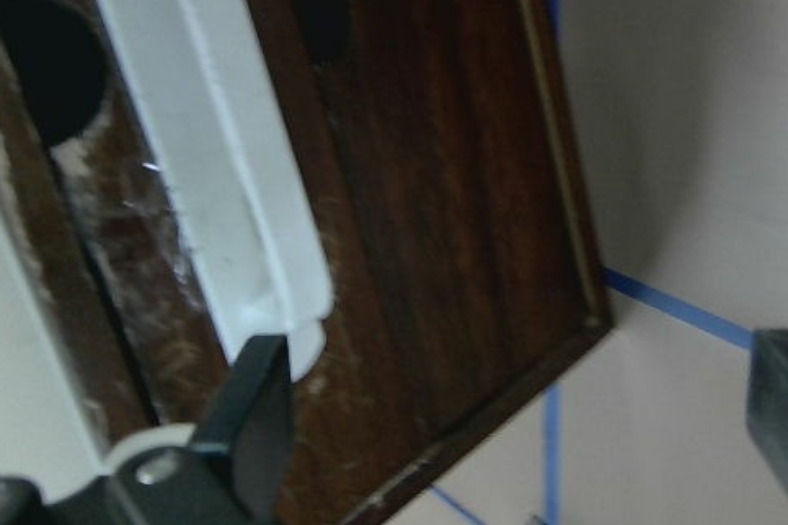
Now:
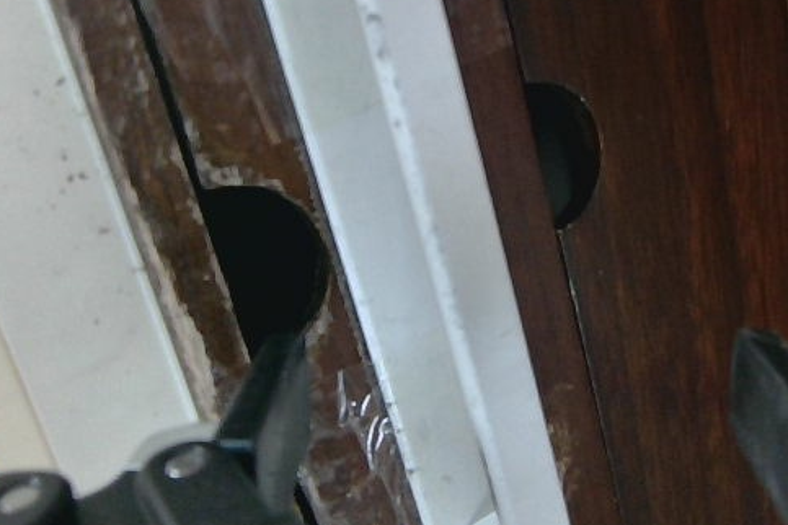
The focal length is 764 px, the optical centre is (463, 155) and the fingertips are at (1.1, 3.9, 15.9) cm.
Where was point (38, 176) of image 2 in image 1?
out of view
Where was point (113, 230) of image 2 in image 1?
out of view
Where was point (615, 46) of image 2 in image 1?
out of view
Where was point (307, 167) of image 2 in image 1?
out of view
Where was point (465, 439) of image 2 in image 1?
[242, 227]
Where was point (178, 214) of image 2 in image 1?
out of view
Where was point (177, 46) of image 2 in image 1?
out of view
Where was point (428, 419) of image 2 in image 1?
[206, 206]
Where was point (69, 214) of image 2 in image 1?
out of view
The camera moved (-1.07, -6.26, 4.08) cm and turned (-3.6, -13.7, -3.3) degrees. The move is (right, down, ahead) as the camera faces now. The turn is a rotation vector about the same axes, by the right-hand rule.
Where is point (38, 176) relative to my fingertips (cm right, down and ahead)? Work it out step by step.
Same point in image 1: out of view, so can't triangulate
Depth by eye ≈ 14.2 cm
Right of the camera = (x − centre x) × depth / focal length = (38 − 463) × 14.2 / 764 = -7.9 cm
Down from the camera = (y − centre y) × depth / focal length = (176 − 155) × 14.2 / 764 = 0.4 cm
From the fingertips = (right, down, depth) − fingertips = (-7.9, 0.4, 14.2) − (1.1, 3.9, 15.9) = (-9.0, -3.5, -1.7) cm
Would the fingertips close on that exact spot? no
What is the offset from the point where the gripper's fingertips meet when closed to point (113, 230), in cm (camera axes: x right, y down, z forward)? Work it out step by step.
Same point in image 1: out of view, so can't triangulate
Depth by eye ≈ 14.8 cm
Right of the camera = (x − centre x) × depth / focal length = (113 − 463) × 14.8 / 764 = -6.8 cm
Down from the camera = (y − centre y) × depth / focal length = (230 − 155) × 14.8 / 764 = 1.5 cm
From the fingertips = (right, down, depth) − fingertips = (-6.8, 1.5, 14.8) − (1.1, 3.9, 15.9) = (-7.9, -2.4, -1.1) cm
Would the fingertips close on that exact spot? no
